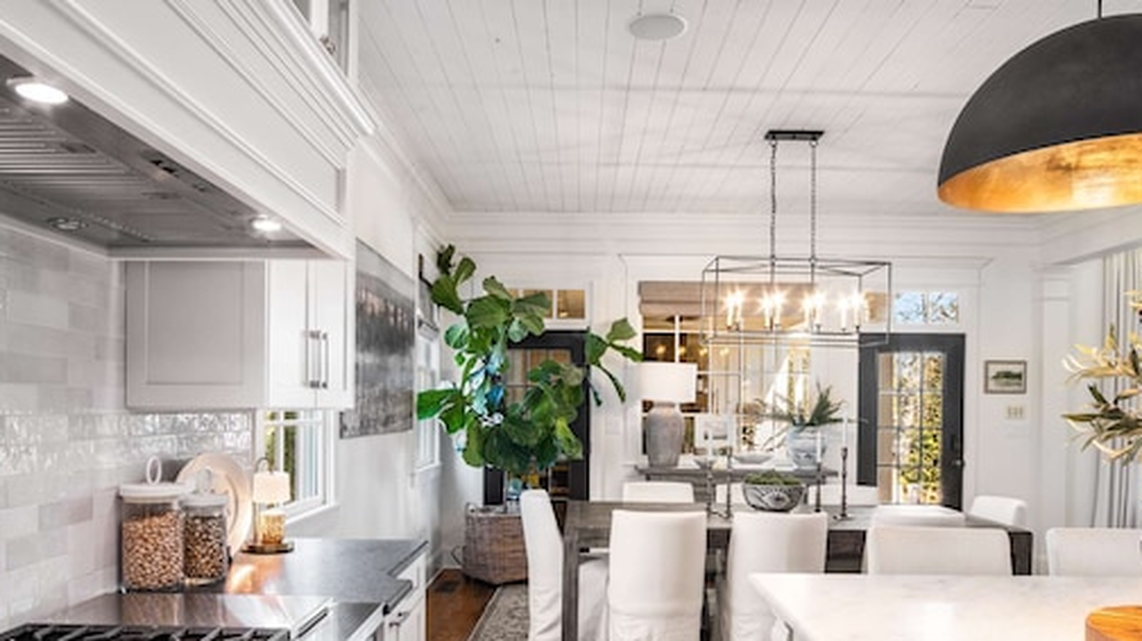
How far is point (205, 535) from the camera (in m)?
2.230
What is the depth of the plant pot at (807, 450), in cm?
612.1
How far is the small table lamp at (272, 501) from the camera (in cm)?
265.2
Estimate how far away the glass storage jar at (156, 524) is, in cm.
210.5
